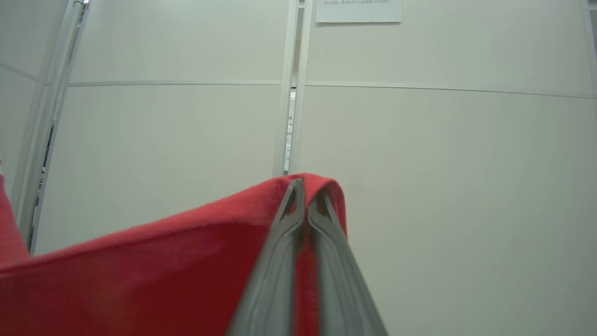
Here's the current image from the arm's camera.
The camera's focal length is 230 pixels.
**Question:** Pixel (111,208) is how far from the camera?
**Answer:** About 75.0 centimeters.

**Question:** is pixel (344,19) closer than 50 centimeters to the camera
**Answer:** No.

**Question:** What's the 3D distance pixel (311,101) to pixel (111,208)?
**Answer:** About 75.8 centimeters.

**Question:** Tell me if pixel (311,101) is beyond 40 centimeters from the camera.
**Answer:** Yes.

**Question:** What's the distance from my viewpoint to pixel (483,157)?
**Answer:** About 69.5 centimeters.

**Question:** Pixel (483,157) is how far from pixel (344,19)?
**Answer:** About 63.8 centimeters.

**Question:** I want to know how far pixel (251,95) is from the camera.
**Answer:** About 74.5 centimeters.

